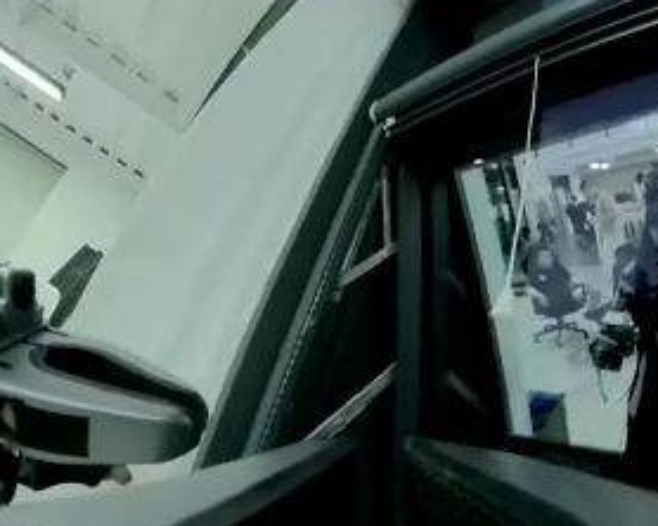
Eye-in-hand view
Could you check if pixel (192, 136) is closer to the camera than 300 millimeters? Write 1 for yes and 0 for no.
0
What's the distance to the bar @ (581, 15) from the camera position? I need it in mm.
348 millimeters
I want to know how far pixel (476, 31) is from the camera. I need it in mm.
1027 millimeters
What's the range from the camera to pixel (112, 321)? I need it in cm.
44.8 centimeters
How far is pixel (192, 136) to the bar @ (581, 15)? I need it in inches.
23.2 inches
